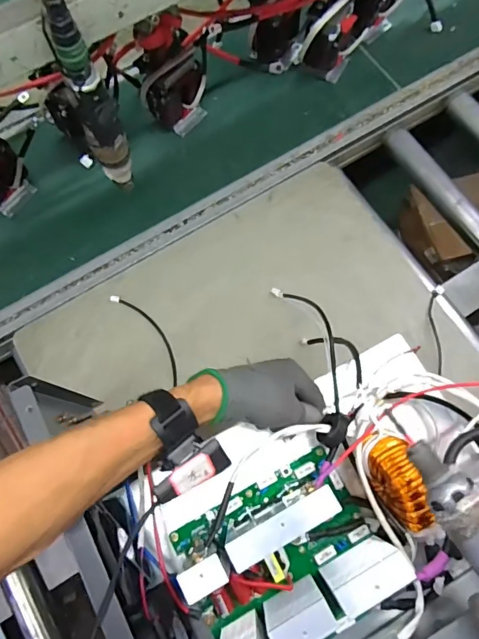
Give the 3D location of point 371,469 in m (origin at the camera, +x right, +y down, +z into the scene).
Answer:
(0.126, 0.143, 0.418)

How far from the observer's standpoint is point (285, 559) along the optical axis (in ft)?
1.474

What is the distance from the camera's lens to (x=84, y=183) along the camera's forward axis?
0.775m

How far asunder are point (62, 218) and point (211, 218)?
10.05 inches

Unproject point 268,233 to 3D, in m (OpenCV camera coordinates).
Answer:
(0.048, -0.140, 0.720)

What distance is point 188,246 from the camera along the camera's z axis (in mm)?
714

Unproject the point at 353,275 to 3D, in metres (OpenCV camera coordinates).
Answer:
(0.183, -0.071, 0.709)

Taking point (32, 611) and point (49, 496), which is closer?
point (49, 496)

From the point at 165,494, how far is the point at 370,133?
71.5cm

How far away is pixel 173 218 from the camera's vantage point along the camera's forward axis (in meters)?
0.751

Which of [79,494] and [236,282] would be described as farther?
[236,282]

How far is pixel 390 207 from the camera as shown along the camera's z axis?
4.665 feet

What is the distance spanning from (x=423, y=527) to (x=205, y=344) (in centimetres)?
39.1

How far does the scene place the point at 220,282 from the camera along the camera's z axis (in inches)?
27.54

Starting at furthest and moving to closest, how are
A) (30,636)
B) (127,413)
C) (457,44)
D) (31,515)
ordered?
(457,44)
(30,636)
(127,413)
(31,515)

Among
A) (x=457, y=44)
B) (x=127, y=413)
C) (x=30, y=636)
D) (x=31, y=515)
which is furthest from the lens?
(x=457, y=44)

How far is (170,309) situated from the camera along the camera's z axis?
692 mm

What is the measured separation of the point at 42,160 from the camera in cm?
75.7

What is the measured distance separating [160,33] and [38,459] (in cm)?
61.4

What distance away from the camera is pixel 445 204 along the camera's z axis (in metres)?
0.770

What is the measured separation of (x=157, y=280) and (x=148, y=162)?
223 mm

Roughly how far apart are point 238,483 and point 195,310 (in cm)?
27.9

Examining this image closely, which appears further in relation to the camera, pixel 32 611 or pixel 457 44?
pixel 457 44
